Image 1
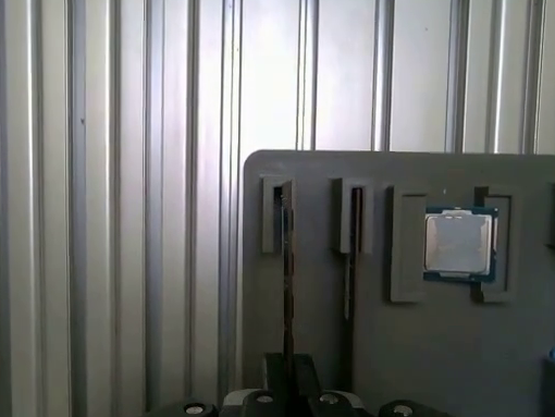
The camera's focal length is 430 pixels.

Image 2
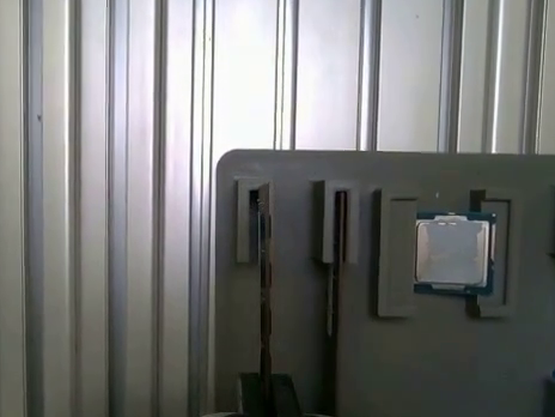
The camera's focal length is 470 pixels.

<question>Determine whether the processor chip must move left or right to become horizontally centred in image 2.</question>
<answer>Left</answer>
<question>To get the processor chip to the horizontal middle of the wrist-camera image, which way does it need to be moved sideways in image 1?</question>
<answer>Left</answer>
